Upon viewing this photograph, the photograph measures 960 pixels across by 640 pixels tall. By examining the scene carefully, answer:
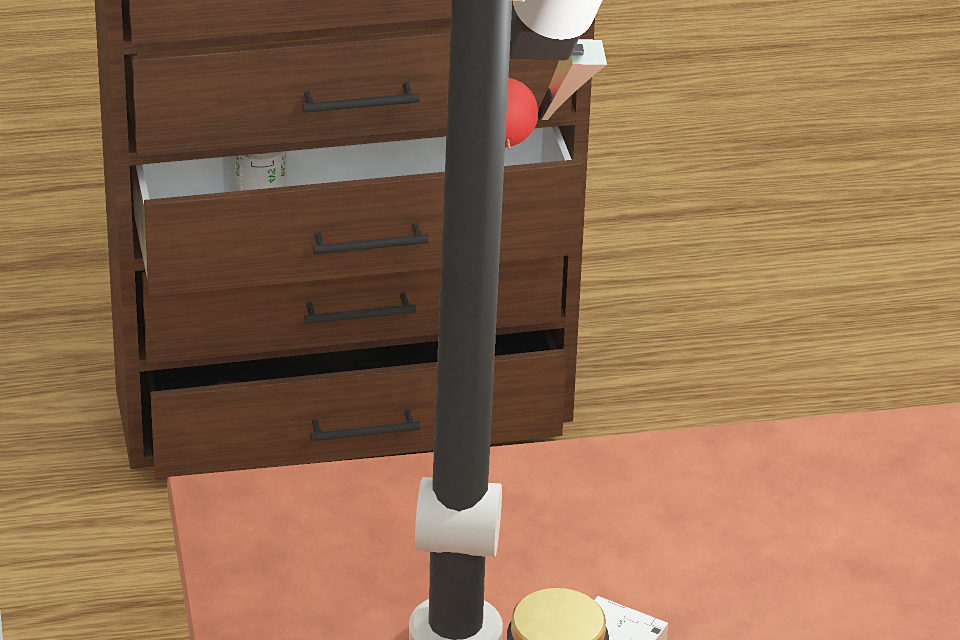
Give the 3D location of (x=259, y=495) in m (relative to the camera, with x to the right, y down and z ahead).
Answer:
(-0.207, 0.165, 2.986)

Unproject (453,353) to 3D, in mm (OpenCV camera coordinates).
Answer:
(-22, 28, 2631)

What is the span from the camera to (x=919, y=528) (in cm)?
297.2

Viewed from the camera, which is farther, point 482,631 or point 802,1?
point 802,1

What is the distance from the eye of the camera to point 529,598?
2.687m

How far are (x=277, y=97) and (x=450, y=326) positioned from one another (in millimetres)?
1208

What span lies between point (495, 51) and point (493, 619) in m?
0.561

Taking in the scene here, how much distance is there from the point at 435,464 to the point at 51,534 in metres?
1.386

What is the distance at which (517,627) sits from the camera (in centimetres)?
265.8

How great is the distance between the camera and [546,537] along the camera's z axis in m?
2.948

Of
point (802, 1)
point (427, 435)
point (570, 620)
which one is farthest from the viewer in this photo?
point (802, 1)

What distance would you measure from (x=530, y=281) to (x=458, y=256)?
143.3 cm

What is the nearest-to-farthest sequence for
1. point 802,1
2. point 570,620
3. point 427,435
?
point 570,620
point 427,435
point 802,1

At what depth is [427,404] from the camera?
405.4 cm

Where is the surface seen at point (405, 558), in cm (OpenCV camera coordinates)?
(-6.8, 21.9, 291.9)

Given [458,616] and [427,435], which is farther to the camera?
[427,435]

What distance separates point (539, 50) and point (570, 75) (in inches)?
2.21

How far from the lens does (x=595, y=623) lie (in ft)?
8.741

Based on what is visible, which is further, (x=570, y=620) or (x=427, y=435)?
(x=427, y=435)

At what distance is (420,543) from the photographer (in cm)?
271.2

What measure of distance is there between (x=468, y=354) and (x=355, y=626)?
342mm

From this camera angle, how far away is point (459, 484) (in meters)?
2.686

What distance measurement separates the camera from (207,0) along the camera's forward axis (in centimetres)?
368.0
